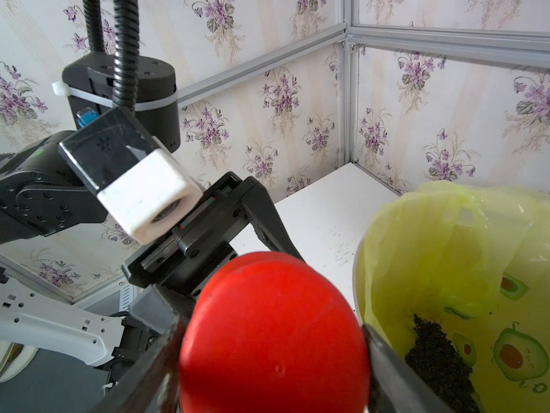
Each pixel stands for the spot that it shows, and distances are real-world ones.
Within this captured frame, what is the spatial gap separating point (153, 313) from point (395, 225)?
27.3 centimetres

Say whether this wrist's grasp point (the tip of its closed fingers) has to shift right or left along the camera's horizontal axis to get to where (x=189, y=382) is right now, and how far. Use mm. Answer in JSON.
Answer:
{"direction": "left", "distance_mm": 25}

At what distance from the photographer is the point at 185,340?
0.075 meters

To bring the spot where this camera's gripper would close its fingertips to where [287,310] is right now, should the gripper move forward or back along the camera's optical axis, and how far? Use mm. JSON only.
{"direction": "back", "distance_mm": 19}

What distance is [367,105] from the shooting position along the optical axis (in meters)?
0.695

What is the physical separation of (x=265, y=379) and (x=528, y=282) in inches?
14.74

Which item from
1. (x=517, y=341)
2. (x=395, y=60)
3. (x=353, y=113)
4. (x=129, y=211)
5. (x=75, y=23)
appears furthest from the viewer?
(x=353, y=113)

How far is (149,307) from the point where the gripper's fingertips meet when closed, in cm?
8.5

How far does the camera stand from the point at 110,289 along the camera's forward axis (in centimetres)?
68.9

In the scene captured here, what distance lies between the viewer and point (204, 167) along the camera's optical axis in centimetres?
67.0

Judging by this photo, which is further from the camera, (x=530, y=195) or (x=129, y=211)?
(x=530, y=195)

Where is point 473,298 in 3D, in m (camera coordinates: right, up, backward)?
(0.286, -0.124, -0.341)

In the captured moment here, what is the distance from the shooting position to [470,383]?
0.352 m

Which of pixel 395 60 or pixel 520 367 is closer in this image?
pixel 520 367

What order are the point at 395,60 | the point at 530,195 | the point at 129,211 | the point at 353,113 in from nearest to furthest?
the point at 129,211 → the point at 530,195 → the point at 395,60 → the point at 353,113

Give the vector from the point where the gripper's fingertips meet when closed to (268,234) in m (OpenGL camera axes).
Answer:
(-0.003, 0.031, -0.074)

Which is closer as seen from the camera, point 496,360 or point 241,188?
point 241,188

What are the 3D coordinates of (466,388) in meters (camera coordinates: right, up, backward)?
(0.283, -0.250, -0.349)

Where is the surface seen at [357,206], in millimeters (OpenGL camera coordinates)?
(247, 0, -702)

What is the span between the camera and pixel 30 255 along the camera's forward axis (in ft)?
1.917

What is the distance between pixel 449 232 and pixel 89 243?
820mm

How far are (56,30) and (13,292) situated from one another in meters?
0.416

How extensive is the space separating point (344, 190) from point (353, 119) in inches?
8.59

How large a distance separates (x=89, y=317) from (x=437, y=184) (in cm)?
55.3

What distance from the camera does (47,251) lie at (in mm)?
600

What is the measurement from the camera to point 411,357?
410 mm

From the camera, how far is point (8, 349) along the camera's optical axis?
56.7 centimetres
